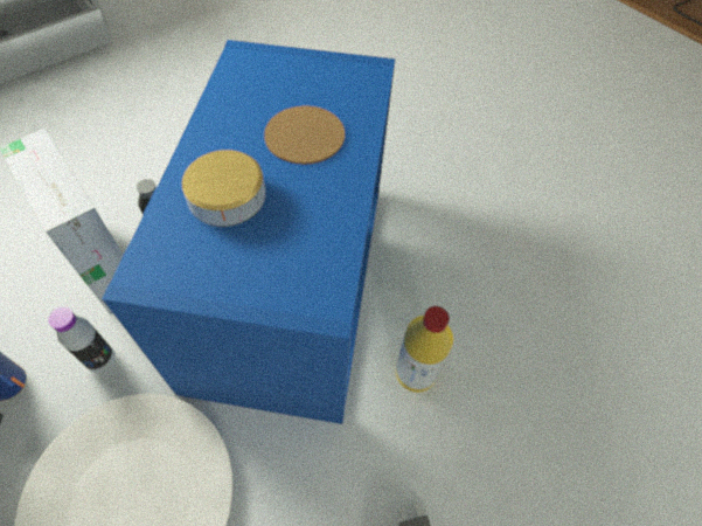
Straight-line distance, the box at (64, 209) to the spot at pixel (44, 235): 30.4 cm.
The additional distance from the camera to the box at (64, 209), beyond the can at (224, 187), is 10.1 cm.
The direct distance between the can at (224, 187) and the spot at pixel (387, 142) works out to 56.2 cm.
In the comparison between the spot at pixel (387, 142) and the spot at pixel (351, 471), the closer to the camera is the spot at pixel (351, 471).
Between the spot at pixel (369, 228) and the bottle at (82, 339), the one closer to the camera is the bottle at (82, 339).
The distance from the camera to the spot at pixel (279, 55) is 70.1 cm.
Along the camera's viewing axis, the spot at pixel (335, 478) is 68.6 cm out.
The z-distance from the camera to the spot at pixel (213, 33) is 120.0 cm.
